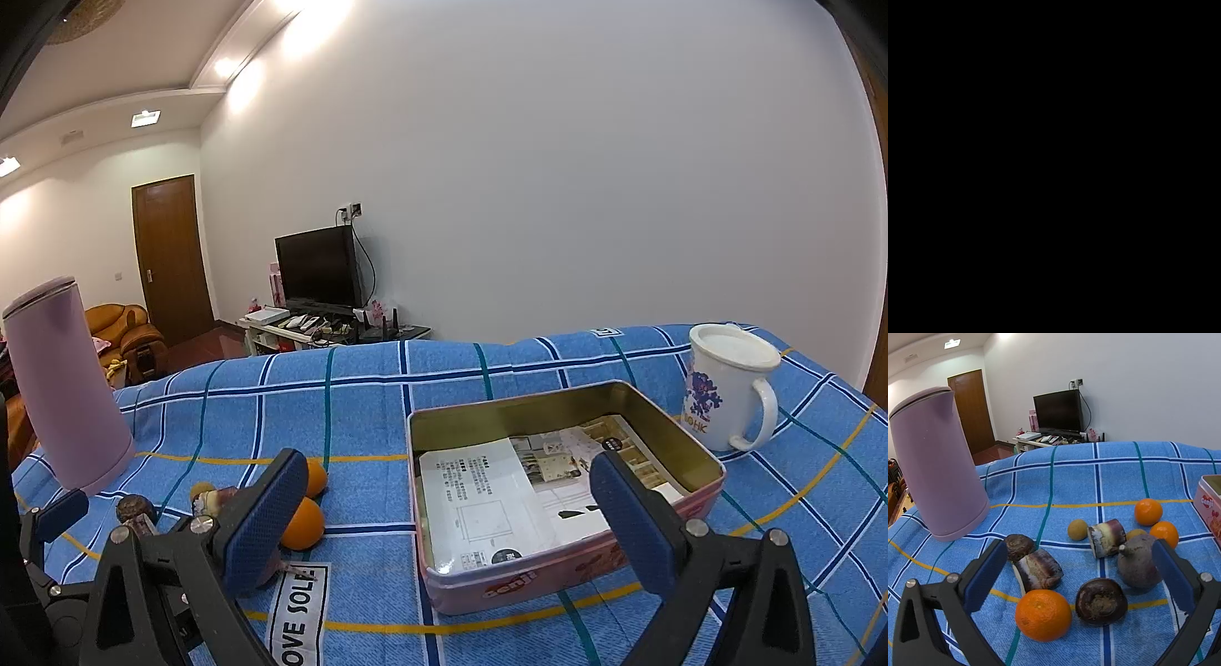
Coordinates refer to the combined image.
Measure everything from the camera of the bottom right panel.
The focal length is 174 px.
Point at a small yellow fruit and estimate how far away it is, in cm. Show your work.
Location: (1077, 529)
Edges: (1077, 541), (1078, 519)
Apparent size = sqrt((1078 - 1077)**2 + (541 - 519)**2) = 22 px
Actual size ~ 2.7 cm
Distance = focal length * actual size / apparent size = 174 * 2.7 / 22 = 21.4 cm
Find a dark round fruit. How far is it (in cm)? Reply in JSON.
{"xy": [1101, 601], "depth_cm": 11.6}
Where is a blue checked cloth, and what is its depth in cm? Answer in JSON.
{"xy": [1072, 484], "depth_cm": 28.9}
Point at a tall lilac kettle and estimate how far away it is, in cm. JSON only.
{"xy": [934, 473], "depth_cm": 17.8}
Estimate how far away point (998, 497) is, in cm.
31.2
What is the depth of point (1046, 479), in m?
0.30
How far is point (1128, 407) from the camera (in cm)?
131.7
